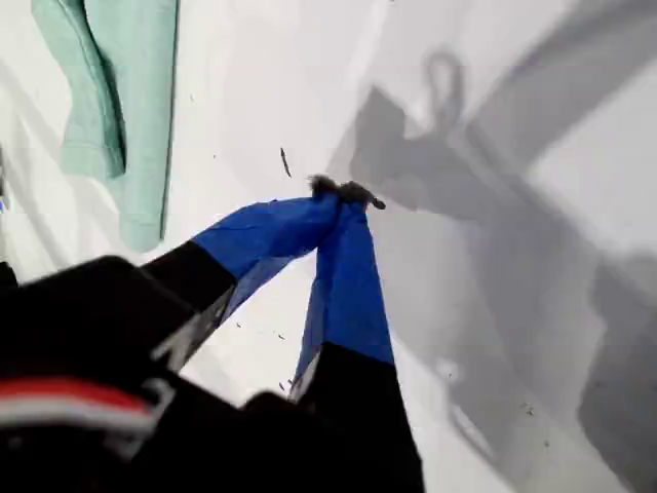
How far back from the lens is the point at column 654, row 77?
Options: 11.0 centimeters | 1.5 centimeters | 2.9 centimeters | 5.7 centimeters

11.0 centimeters

